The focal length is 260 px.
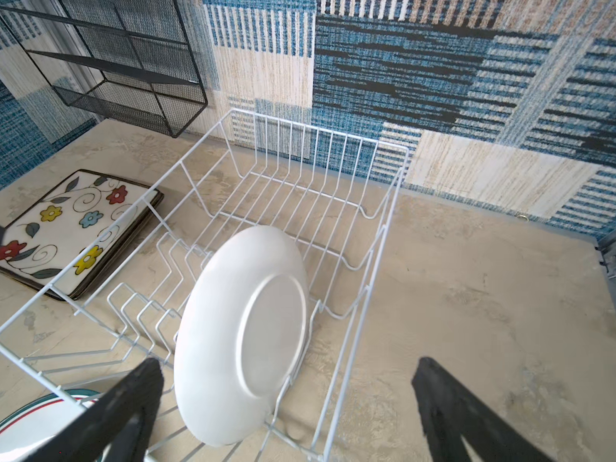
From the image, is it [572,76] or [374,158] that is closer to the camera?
[572,76]

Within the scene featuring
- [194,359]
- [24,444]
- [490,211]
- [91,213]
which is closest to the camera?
[194,359]

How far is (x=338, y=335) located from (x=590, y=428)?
28.5 cm

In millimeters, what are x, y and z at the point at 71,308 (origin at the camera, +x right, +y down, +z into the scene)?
(-359, 110, 368)

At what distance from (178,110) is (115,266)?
1.122 ft

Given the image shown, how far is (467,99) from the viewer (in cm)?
42.2

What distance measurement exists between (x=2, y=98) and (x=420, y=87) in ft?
2.851

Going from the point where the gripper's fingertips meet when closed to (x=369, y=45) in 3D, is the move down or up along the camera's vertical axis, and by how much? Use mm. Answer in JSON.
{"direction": "up", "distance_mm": 323}

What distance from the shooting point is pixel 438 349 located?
14.10 inches

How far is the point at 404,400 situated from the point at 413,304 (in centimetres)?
12.0

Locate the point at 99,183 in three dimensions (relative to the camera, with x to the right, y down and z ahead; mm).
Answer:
(-404, -86, 471)

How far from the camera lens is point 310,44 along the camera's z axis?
17.34 inches

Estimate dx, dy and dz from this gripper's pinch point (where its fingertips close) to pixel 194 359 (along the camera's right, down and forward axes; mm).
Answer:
(-77, 40, 95)

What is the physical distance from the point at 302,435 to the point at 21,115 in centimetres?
86.3

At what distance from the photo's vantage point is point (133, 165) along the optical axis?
56.2cm

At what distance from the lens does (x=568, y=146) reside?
42.2 cm

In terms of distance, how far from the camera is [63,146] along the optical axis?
663 mm

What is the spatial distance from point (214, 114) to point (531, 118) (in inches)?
23.72

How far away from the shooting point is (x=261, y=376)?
23.8 cm

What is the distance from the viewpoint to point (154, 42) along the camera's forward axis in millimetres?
516

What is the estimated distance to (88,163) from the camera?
56.5 centimetres

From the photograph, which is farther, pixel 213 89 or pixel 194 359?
pixel 213 89

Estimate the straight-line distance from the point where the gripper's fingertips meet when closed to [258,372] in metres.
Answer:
0.160

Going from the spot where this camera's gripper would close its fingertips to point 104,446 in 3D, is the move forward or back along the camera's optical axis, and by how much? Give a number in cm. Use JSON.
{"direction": "back", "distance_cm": 3.1}

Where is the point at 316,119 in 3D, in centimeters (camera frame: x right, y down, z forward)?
(1.6, -21.3, 53.2)

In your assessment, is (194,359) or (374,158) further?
(374,158)

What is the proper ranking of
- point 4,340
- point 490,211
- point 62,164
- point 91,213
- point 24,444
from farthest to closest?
point 62,164 > point 490,211 > point 91,213 > point 4,340 > point 24,444
